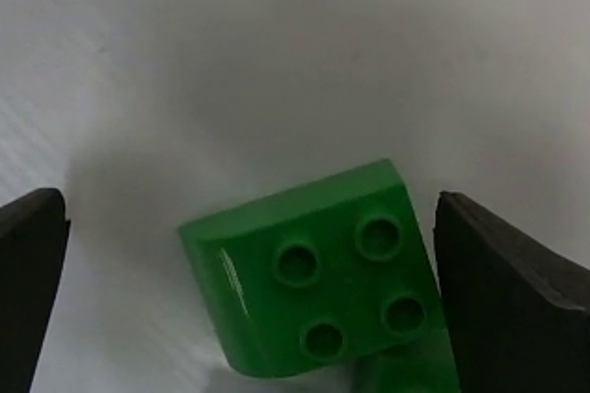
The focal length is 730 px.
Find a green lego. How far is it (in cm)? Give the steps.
Pixel: (315, 274)
Opposite edges: (208, 310), (421, 242)
Apparent span = √((421 − 208)² + (310 − 242)²) = 224 px
Actual span ≈ 4.4 cm
Depth = focal length × actual span / apparent span = 730 × 4.4 / 224 = 14.3 cm
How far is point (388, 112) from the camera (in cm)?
15.2
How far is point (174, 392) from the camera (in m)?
0.163
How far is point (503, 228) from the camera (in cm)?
12.0
